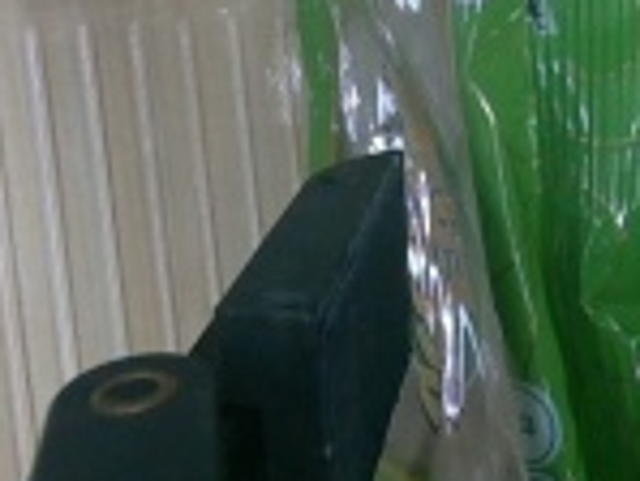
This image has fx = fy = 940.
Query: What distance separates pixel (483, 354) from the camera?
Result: The depth is 86 millimetres.
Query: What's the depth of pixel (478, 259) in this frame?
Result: 80 millimetres, roughly.
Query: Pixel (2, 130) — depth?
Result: Somewhere near 220 millimetres.
